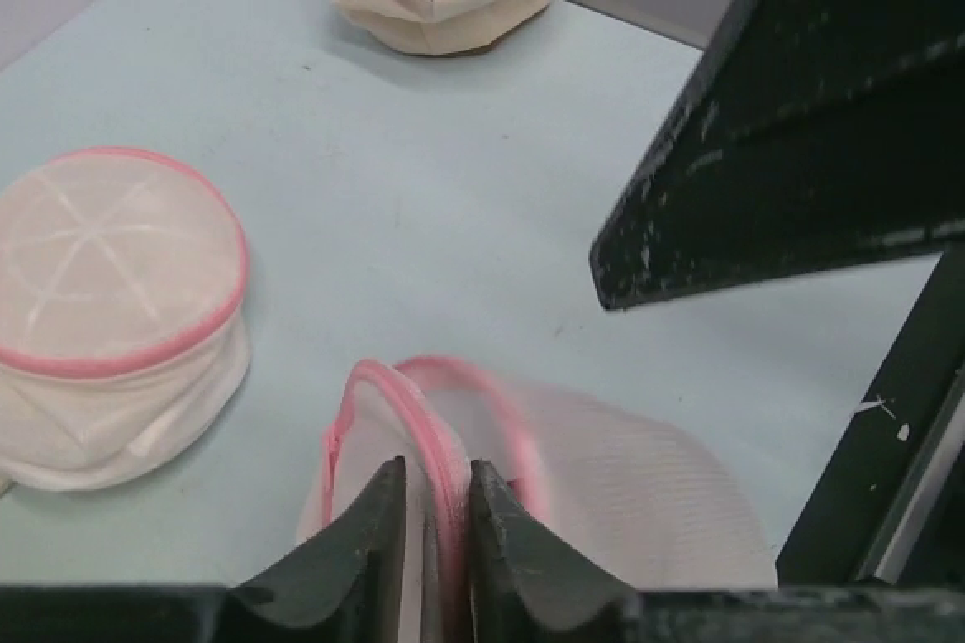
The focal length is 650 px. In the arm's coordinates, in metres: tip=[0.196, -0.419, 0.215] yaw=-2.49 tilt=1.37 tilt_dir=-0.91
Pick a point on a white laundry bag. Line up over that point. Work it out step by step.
White laundry bag: pixel (410, 25)
Going straight down, the gripper lands at: (435, 478)
Gap right in the image ≈ -0.031 m
Gap up in the image ≈ 0.411 m
Image right, in the arm's axes = (cos(yaw), sin(yaw)) = (cos(-2.49), sin(-2.49)) = (-0.795, -0.606)
Image up, in the arm's axes = (-sin(yaw), cos(yaw)) = (0.606, -0.795)
Move = gap right · image right + gap up · image up = -0.031 · (-0.795, -0.606) + 0.411 · (0.606, -0.795) = (0.274, -0.308) m
Goal = tip + move = (0.196, -0.419) + (0.274, -0.308) = (0.470, -0.727) m
Distance to move = √(0.274² + (-0.308)²) = 0.412 m
Lined up before the move (within 0.02 m)? 0.412 ≥ 0.02, so no
